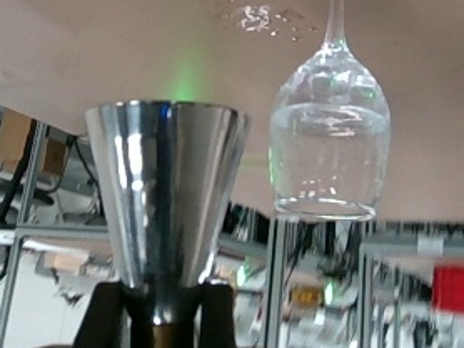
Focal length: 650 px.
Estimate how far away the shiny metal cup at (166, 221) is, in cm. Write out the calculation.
Actual size: about 4.8 cm
Opposite edges: (166, 102), (166, 323)
Size in the image = 323 - 102 = 221 px
Distance = focal length * actual size / size in the image = 650 * 4.8 / 221 = 14.1 cm
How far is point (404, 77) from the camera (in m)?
0.701
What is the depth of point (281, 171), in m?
0.419
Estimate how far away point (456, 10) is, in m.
0.546
